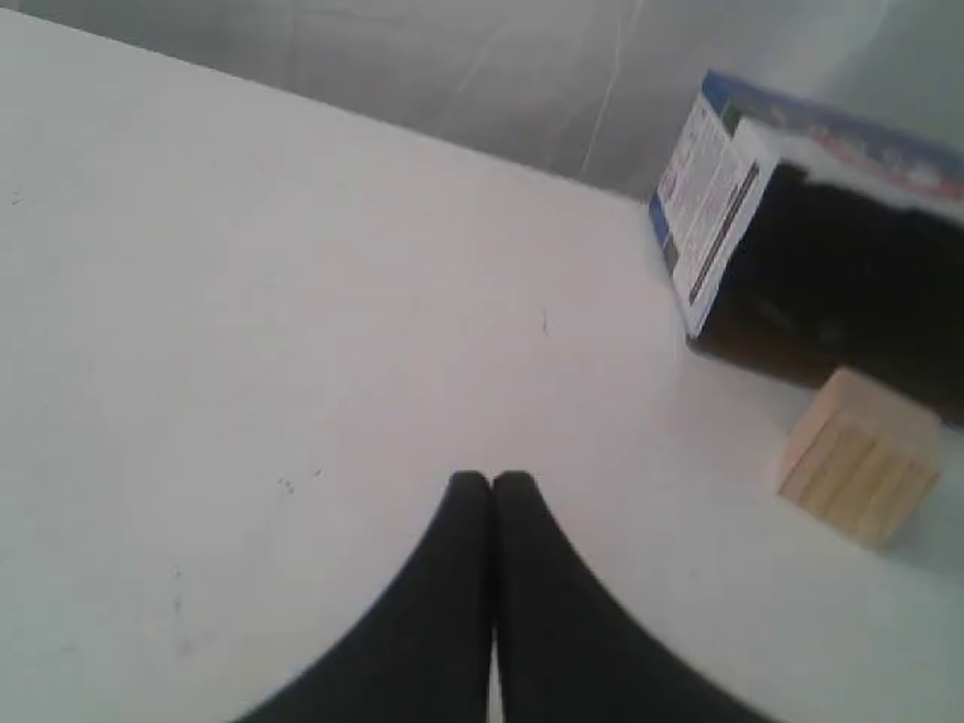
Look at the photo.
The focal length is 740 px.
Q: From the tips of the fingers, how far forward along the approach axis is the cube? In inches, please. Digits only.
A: 10.1
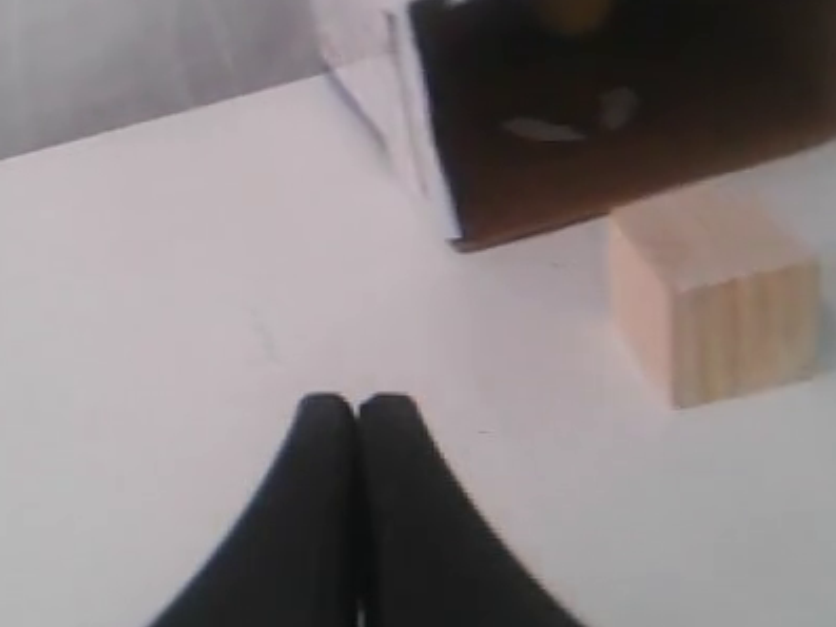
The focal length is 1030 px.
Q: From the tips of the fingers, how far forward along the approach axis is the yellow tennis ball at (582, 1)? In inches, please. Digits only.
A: 15.8
